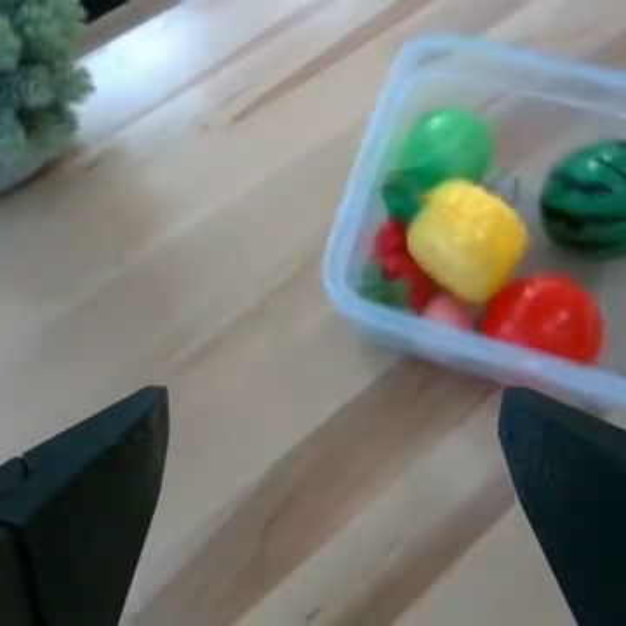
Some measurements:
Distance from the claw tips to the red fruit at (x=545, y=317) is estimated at 7.1 inches.
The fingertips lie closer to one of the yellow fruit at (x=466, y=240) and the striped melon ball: the yellow fruit.
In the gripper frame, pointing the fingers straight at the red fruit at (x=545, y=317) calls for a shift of 4.0 inches right and 1.2 inches down.
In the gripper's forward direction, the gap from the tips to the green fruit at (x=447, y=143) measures 8.1 inches.
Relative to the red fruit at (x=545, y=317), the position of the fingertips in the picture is lower.
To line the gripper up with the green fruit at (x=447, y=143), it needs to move 2.6 inches right.
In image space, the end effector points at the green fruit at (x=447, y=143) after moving up.
